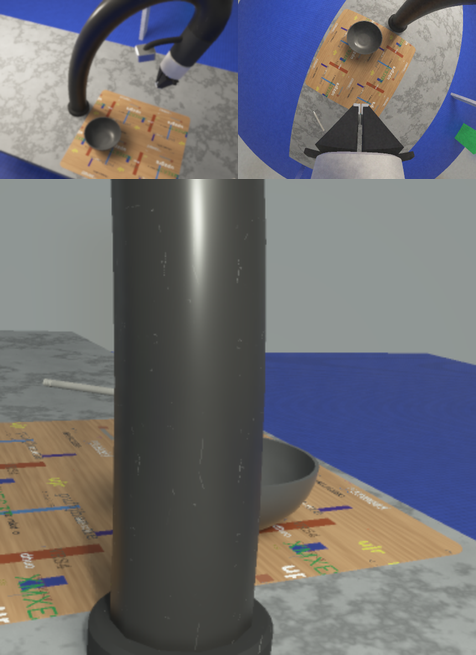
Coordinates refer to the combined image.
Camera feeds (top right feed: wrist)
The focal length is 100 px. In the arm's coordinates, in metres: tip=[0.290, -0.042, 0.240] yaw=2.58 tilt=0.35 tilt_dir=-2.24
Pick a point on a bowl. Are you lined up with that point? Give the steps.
Bowl: pixel (364, 37)
Where the gripper would land: (358, 77)
Error right in the image ≈ 0.020 m
Error up in the image ≈ 0.166 m
Image right, in the arm's axes = (cos(yaw), sin(yaw)) = (cos(2.58), sin(2.58)) = (-0.846, 0.533)
Image up, in the arm's axes = (-sin(yaw), cos(yaw)) = (-0.533, -0.846)
Move = error right × image right + error up × image up = 0.020 × (-0.846, 0.533) + 0.166 × (-0.533, -0.846) = (-0.105, -0.130) m
New position = tip + move = (0.290, -0.042) + (-0.105, -0.130) = (0.185, -0.172) m
Distance to move = √((-0.105)² + (-0.130)²) = 0.167 m
Lined up (within 0.02 m)? 0.167 ≥ 0.02, so no
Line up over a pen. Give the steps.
Pen: pixel (318, 121)
Where the gripper would land: (358, 77)
Error right in the image ≈ -0.194 m
Error up in the image ≈ -0.220 m
Image right, in the arm's axes = (cos(yaw), sin(yaw)) = (cos(2.58), sin(2.58)) = (-0.846, 0.533)
Image up, in the arm's axes = (-sin(yaw), cos(yaw)) = (-0.533, -0.846)
Move = error right × image right + error up × image up = -0.194 × (-0.846, 0.533) + (-0.220) × (-0.533, -0.846) = (0.281, 0.083) m
New position = tip + move = (0.290, -0.042) + (0.281, 0.083) = (0.571, 0.041) m
Distance to move = √(0.281² + 0.083²) = 0.293 m
Lined up already (within 0.02 m)? 0.293 ≥ 0.02, so no
